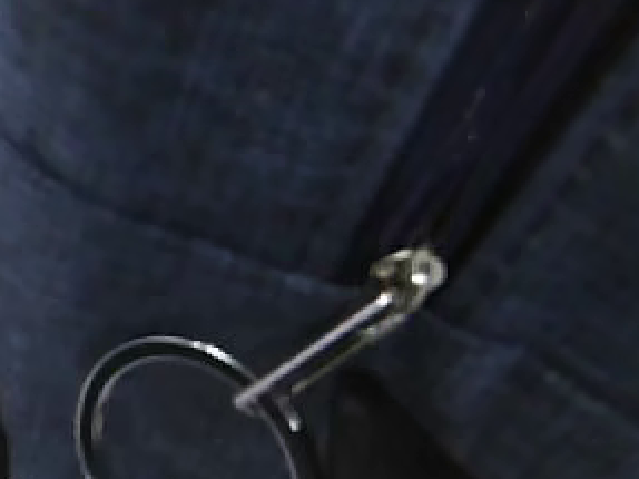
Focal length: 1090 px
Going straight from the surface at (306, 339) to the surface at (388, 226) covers 1.9 centimeters.
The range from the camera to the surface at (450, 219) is 10.4 centimeters.
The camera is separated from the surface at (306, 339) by 11.8 centimeters.
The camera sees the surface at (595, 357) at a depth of 10.8 centimeters.
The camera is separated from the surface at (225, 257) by 11.3 centimeters.
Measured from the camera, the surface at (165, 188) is 11.0 centimeters away.
